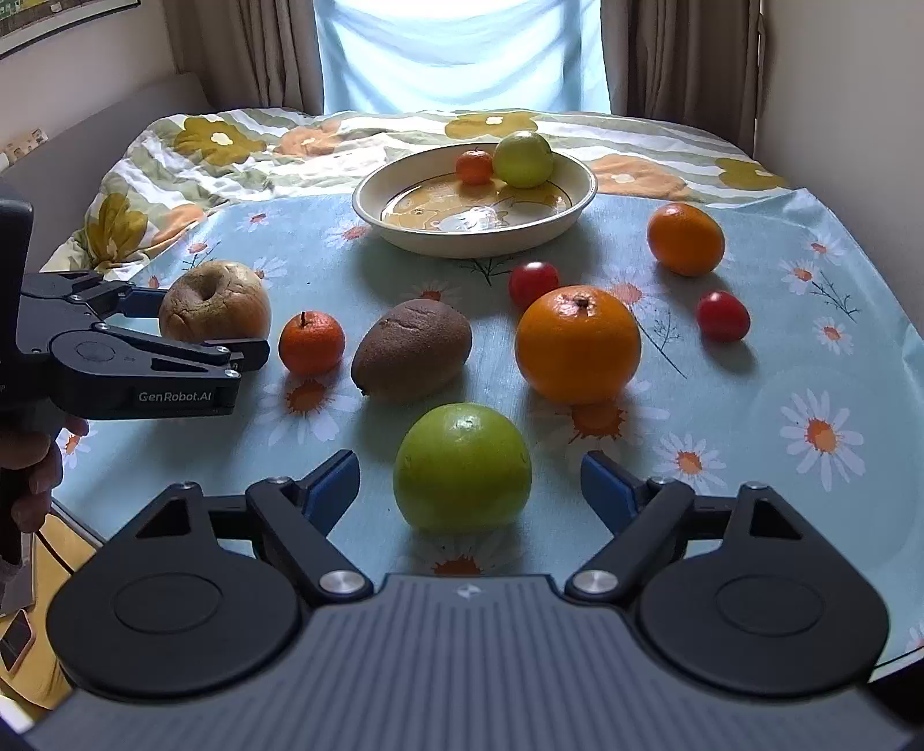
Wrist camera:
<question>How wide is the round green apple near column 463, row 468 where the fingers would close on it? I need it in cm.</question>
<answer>4.0 centimetres</answer>
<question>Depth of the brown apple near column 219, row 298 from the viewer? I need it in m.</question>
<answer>0.210 metres</answer>
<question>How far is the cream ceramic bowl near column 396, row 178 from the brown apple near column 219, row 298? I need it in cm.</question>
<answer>22.9 centimetres</answer>
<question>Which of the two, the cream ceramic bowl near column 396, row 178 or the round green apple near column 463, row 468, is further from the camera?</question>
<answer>The cream ceramic bowl</answer>
